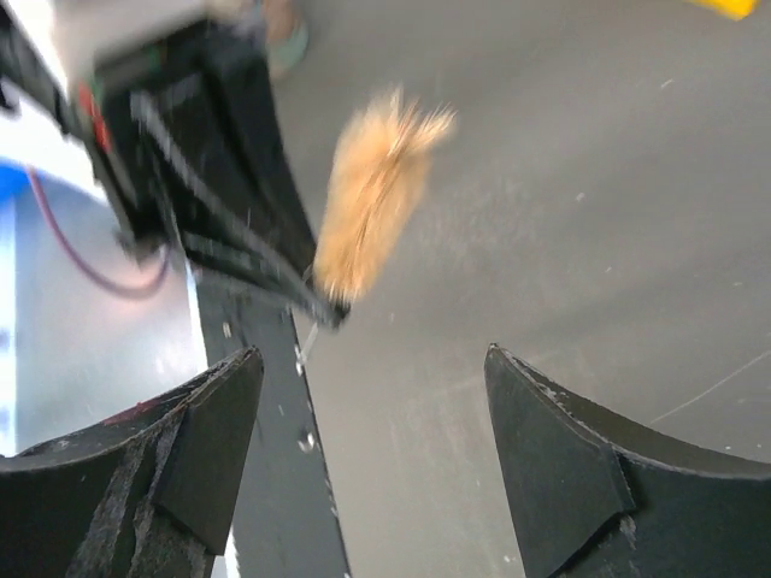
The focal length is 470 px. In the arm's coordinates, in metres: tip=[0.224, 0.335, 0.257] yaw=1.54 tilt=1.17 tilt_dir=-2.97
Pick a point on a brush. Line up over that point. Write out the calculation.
Brush: at (381, 165)
Spot straight below the gripper: (510, 391)
Offset right in the picture ~ 0.014 m, after correcting for the viewing angle (in raw pixels, the point is left of the landing spot)
Offset up in the picture ~ 0.050 m
Picture right, in the arm's axes = (cos(yaw), sin(yaw)) = (cos(1.54), sin(1.54)) = (0.031, 1.000)
Picture up, in the arm's axes = (-sin(yaw), cos(yaw)) = (-1.000, 0.031)
Move = offset right * picture right + offset up * picture up = 0.014 * (0.031, 1.000) + 0.050 * (-1.000, 0.031) = (-0.050, 0.016) m
Target = tip + move = (0.224, 0.335) + (-0.050, 0.016) = (0.174, 0.351) m
Distance to move = sqrt((-0.050)**2 + 0.016**2) = 0.052 m
Lined up already (within 0.02 m)? 0.052 >= 0.02, so no
